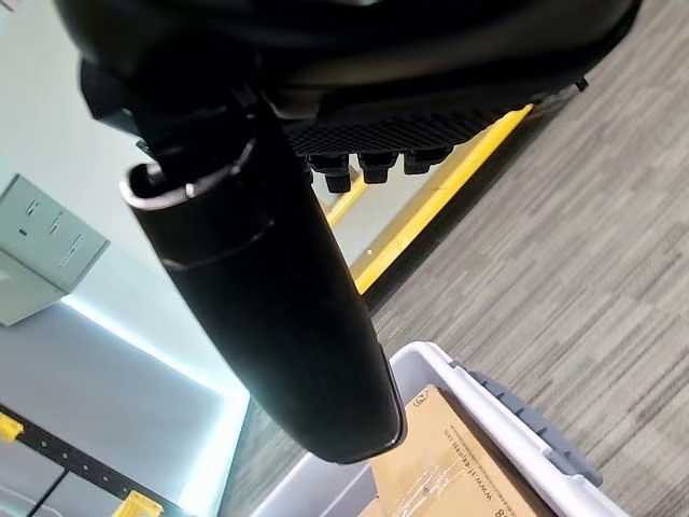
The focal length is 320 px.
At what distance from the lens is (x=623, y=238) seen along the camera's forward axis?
857 mm

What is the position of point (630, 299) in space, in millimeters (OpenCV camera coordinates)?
(654, 73, 739)

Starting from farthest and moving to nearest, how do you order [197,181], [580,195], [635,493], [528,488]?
1. [580,195]
2. [635,493]
3. [528,488]
4. [197,181]

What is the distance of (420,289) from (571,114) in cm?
106.9

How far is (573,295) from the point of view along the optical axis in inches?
34.01

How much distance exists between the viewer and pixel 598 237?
36.52 inches

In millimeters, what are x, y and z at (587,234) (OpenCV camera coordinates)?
(725, -99, 966)

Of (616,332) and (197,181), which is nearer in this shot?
(197,181)

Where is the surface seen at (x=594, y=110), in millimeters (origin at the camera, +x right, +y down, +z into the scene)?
(1066, -663, 1374)

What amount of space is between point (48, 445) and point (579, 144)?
1.96 metres

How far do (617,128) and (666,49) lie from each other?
44.9cm

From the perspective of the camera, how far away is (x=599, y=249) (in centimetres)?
89.6

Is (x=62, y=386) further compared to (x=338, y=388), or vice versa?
(x=62, y=386)

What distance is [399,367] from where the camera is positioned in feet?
1.63

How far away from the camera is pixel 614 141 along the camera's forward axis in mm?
1145

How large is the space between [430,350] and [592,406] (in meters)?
0.46

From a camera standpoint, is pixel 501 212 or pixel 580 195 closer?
pixel 580 195

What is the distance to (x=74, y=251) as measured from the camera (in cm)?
209.1

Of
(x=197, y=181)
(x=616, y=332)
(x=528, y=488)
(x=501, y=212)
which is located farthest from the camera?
(x=501, y=212)

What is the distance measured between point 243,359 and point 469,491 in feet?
1.15

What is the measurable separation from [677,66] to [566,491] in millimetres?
1629

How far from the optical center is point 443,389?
0.45 m

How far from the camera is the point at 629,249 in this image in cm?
82.4
